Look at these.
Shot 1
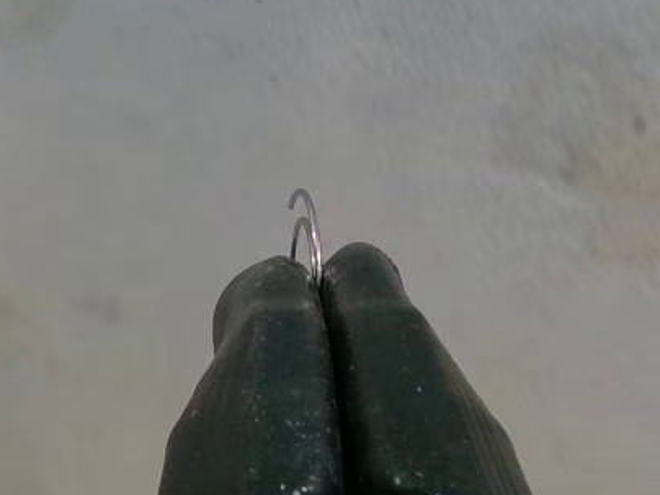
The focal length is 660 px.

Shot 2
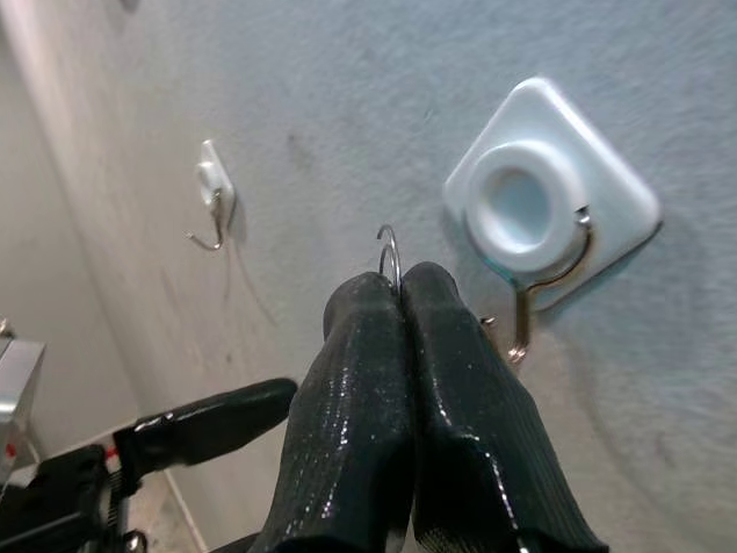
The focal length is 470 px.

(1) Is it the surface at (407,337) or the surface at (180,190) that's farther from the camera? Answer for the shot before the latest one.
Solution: I think the surface at (180,190).
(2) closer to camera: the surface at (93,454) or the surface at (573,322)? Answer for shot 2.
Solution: I'd say the surface at (573,322).
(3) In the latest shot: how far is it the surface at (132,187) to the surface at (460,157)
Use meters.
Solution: Roughly 0.492 metres in a straight line.
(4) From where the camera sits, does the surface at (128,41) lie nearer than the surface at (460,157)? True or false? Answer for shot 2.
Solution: false
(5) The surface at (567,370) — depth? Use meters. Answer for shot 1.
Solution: Its depth is about 0.320 metres.
